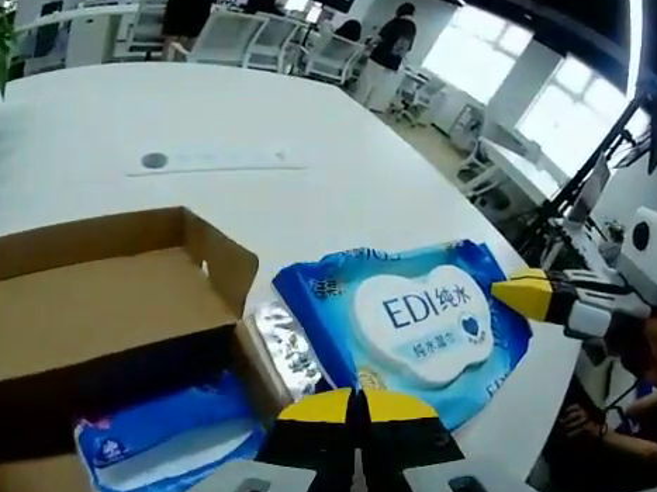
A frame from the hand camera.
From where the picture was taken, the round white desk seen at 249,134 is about 20.1 inches away.
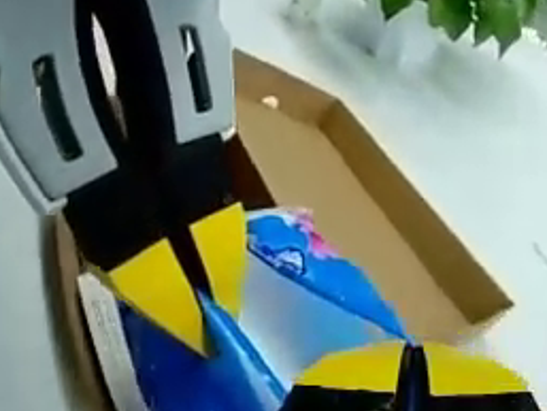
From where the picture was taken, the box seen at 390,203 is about 16.6 inches away.
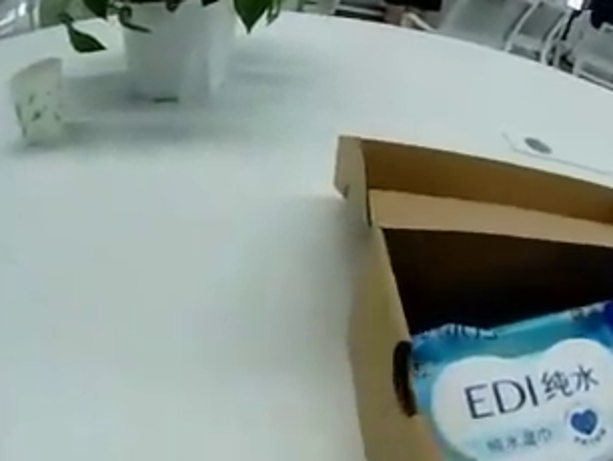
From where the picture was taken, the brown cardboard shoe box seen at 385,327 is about 6.3 inches away.
